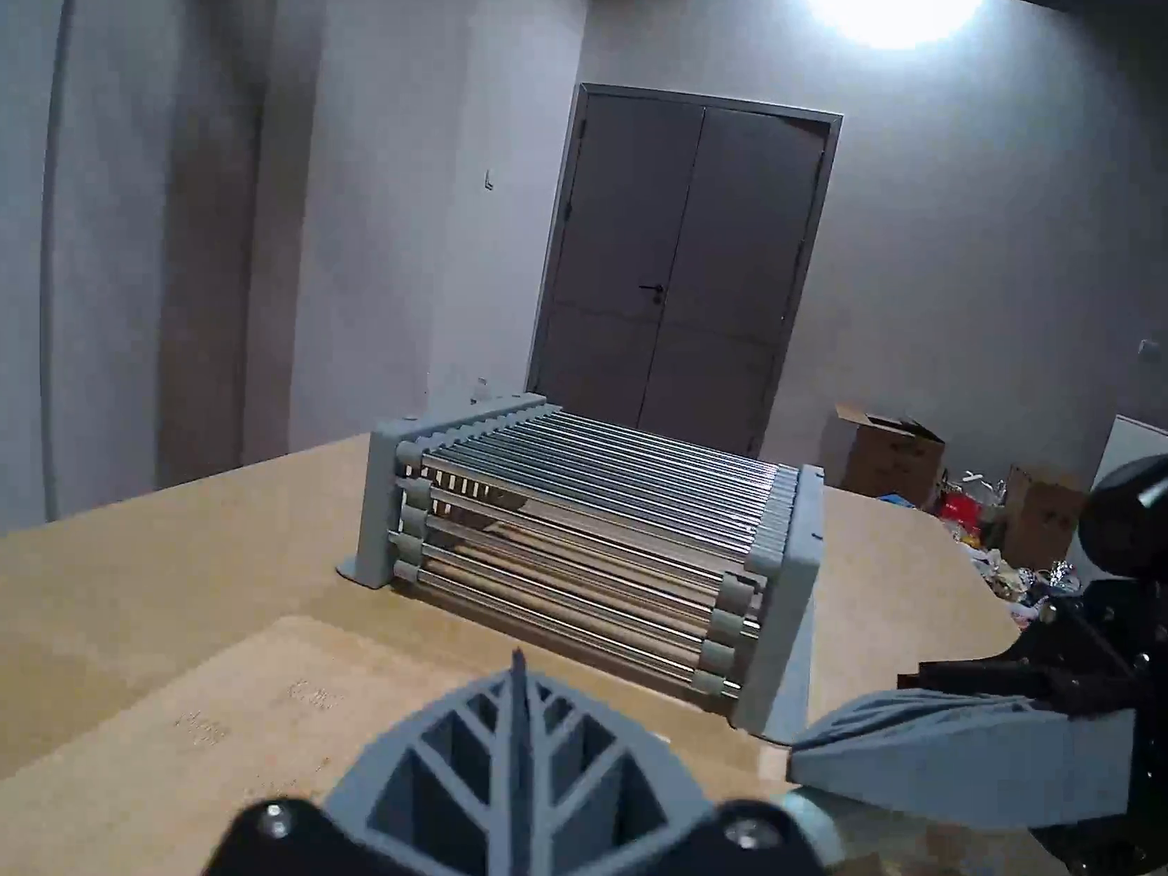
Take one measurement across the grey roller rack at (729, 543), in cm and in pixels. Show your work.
Actual size ≈ 22.7 cm
Edges: (364, 491), (810, 608)
Size in pixels = √((810 - 364)² + (608 - 491)²) = 461 px
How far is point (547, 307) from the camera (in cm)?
448.5
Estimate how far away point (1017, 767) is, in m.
0.130
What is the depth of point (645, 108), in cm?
401.8
